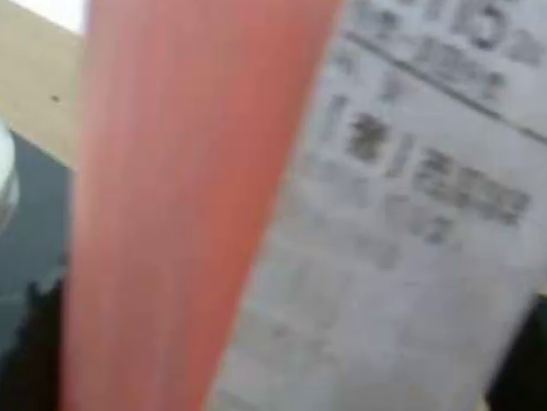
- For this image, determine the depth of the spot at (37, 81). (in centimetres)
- 46.0 centimetres
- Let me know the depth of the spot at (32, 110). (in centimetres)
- 40.6 centimetres
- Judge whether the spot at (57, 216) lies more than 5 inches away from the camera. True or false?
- true
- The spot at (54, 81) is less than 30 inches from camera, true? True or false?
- true
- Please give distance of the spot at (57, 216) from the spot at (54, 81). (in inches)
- 8.8 inches
